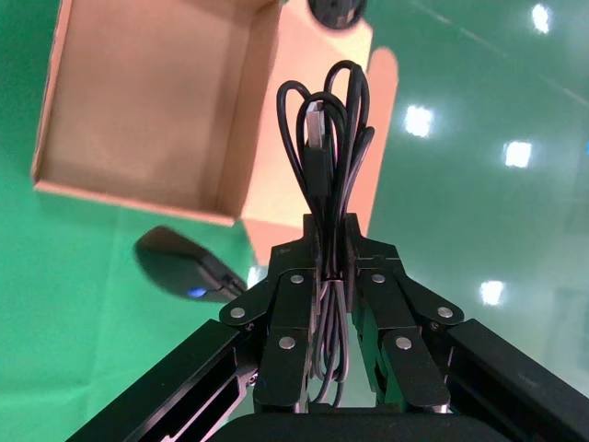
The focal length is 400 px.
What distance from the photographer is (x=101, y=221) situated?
15.57 inches

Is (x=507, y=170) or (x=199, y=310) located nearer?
(x=199, y=310)

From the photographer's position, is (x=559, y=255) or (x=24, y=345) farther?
(x=559, y=255)

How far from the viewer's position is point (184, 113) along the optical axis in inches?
16.69

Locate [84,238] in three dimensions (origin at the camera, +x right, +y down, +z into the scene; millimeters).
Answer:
(-201, 17, 390)

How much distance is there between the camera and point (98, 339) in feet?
1.327

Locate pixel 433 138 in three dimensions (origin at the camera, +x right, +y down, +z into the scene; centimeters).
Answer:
(21.8, -12.9, 62.3)

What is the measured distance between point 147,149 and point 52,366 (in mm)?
227

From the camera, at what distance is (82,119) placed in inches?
14.84

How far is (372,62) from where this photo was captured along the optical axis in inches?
21.50

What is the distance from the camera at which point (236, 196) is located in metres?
0.423

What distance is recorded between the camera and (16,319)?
14.45 inches

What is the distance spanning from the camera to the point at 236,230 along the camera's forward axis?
0.469 metres

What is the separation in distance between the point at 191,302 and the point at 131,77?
0.787 feet

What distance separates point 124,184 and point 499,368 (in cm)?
38.8

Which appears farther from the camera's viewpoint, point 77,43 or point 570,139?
point 570,139

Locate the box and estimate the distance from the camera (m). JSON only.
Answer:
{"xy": [134, 194], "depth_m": 0.407}

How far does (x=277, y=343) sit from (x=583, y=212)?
105.8 cm
